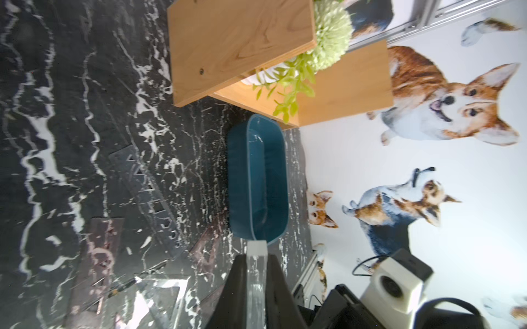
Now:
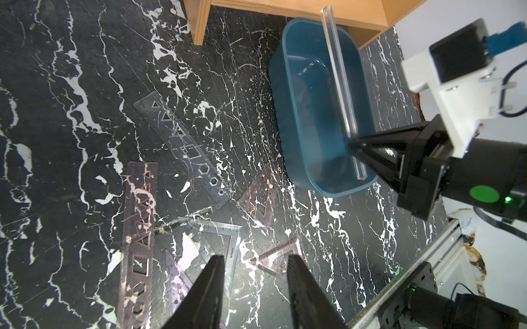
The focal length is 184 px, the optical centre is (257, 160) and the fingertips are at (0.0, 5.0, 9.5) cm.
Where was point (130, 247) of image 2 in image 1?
[76, 319]
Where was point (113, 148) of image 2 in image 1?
[76, 203]
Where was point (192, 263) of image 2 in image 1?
[141, 323]
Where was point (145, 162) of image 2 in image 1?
[110, 218]
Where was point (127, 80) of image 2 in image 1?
[105, 129]
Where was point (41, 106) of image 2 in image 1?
out of view
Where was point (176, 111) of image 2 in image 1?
[149, 165]
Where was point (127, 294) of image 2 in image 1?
out of view
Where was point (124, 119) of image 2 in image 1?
[94, 171]
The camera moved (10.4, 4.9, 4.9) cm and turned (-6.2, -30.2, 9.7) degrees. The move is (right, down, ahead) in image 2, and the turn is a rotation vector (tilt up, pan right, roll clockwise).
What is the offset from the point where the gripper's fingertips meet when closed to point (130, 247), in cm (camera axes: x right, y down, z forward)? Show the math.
Match in image 1: (76, 319)
Lens distortion: small
Corrected for the turn = (76, 319) rotated by (6.2, 30.2, -9.7) degrees = (233, 269)
Shift in x = 233 - 130 = 103 px
Pixels from centre = 233 - 257 = -24 px
Depth = (focal length * move right - pixels from centre * move ahead) / shift = (184 * 10.4 - (-24) * 4.9) / 103 = (1913.6 - (-117.6)) / 103 = 2031.2 / 103 = 19.7 cm
Right of the camera ≈ -13.6 cm
Down from the camera ≈ 8.7 cm
From the fingertips = (right, down, depth) - fingertips = (-13.6, 8.7, 19.7) - (0.0, 5.0, 9.5) = (-13.6, 3.7, 10.2) cm
Between the fingers? no
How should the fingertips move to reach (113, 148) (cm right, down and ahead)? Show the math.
Match in image 1: (76, 203)
Lens distortion: small
Corrected for the turn = (76, 203) rotated by (6.2, 30.2, -9.7) degrees = (216, 189)
Shift in x = 216 - 113 = 103 px
Pixels from centre = 216 - 257 = -41 px
Depth = (focal length * move right - pixels from centre * move ahead) / shift = (184 * 10.4 - (-41) * 4.9) / 103 = (1913.6 - (-200.9)) / 103 = 2114.5 / 103 = 20.5 cm
Right of the camera = (x - centre x) * depth / focal length = (113 - 257) * 20.5 / 184 = -16.0 cm
Down from the camera = (y - centre y) * depth / focal length = (148 - 160) * 20.5 / 184 = -1.3 cm
From the fingertips = (right, down, depth) - fingertips = (-16.0, -1.3, 20.5) - (0.0, 5.0, 9.5) = (-16.0, -6.3, 11.0) cm
Between the fingers? no
